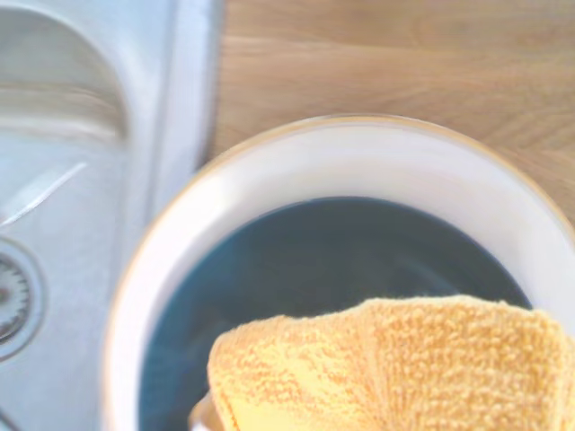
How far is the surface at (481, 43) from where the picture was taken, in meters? 0.303 meters
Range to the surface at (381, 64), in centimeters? 30.2 centimeters
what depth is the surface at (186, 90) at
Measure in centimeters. 30.9 centimeters
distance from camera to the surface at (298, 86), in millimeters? 304 millimeters
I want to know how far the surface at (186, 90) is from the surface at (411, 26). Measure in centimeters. 13.2 centimeters
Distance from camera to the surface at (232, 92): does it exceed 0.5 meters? no
